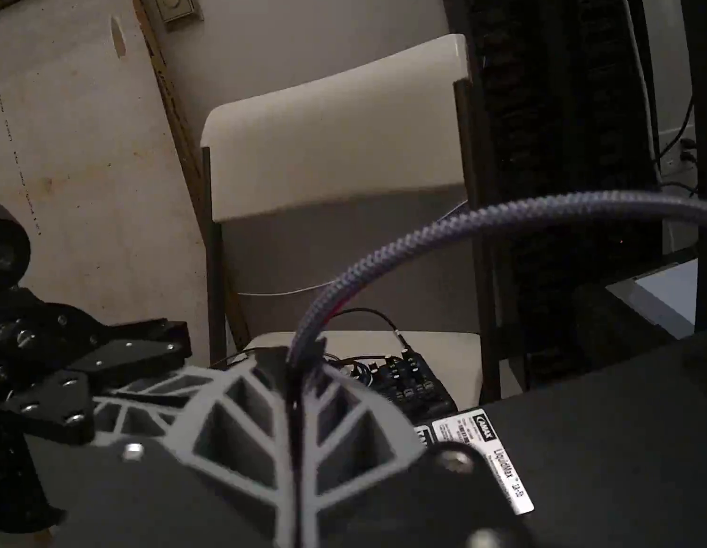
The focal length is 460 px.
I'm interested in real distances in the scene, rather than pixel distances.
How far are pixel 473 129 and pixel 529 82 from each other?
390 mm

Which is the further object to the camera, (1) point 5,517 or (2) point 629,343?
(2) point 629,343

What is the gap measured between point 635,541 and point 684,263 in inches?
34.26

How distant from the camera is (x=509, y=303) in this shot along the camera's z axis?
42.87 inches

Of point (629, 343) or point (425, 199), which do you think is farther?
point (425, 199)

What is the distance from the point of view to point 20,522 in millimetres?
126

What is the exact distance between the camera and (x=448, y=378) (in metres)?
0.63

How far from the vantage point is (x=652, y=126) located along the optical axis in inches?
38.42

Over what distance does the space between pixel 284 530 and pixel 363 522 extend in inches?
0.46

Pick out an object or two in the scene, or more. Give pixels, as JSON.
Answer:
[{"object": "light-grey braided cable", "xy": [510, 229]}]

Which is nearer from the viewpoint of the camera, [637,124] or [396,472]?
[396,472]

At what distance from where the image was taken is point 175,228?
850 millimetres

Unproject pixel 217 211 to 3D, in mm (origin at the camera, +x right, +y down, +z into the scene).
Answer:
(-241, -112, 800)

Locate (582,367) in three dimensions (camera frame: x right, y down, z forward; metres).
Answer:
(0.516, 0.212, 1.052)

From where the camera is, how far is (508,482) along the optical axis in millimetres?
222

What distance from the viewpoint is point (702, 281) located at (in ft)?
1.44

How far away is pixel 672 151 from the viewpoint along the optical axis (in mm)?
1097

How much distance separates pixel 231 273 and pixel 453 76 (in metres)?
0.71
